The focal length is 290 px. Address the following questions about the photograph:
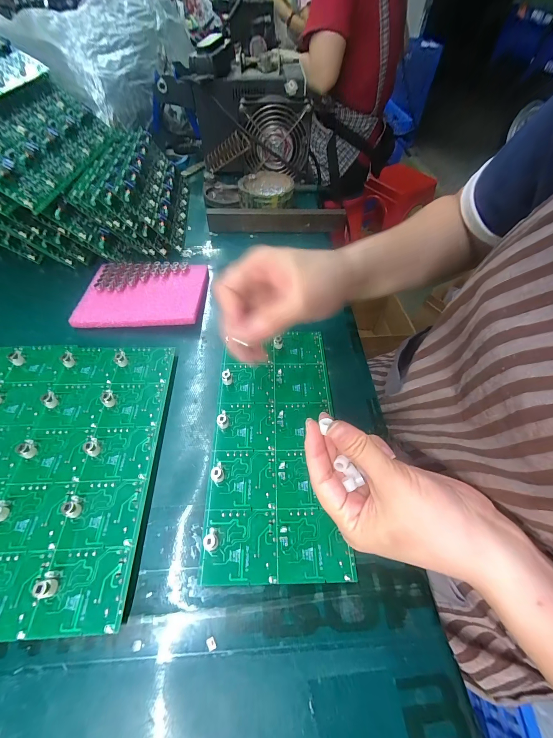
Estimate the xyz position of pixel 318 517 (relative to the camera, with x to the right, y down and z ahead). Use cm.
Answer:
(3.2, 11.2, 21.7)

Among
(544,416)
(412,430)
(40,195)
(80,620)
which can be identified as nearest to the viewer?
(544,416)

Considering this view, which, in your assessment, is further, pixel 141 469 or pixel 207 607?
pixel 141 469

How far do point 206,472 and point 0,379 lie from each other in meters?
0.226

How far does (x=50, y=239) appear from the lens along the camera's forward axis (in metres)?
0.359

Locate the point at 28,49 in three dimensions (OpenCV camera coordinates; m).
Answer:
(-0.371, -0.477, 0.432)

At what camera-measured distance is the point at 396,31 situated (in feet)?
2.714

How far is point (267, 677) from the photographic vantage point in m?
0.174

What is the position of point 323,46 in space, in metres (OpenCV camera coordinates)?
(0.122, -0.826, 0.741)

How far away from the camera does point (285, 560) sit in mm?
201

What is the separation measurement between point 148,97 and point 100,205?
32.4 cm

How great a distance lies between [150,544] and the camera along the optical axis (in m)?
0.213

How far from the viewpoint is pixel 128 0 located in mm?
474

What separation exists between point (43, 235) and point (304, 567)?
455mm

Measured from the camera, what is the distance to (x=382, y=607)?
194mm

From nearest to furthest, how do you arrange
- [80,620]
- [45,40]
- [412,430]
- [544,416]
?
1. [544,416]
2. [80,620]
3. [412,430]
4. [45,40]

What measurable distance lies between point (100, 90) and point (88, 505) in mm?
615

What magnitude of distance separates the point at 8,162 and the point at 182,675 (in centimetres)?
48.4

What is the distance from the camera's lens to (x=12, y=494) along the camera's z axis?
219 millimetres

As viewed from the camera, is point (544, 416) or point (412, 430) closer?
point (544, 416)

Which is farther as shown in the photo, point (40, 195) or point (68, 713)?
point (40, 195)

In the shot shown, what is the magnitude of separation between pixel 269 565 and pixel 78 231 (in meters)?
0.417

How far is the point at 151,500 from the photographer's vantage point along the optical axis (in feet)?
0.745
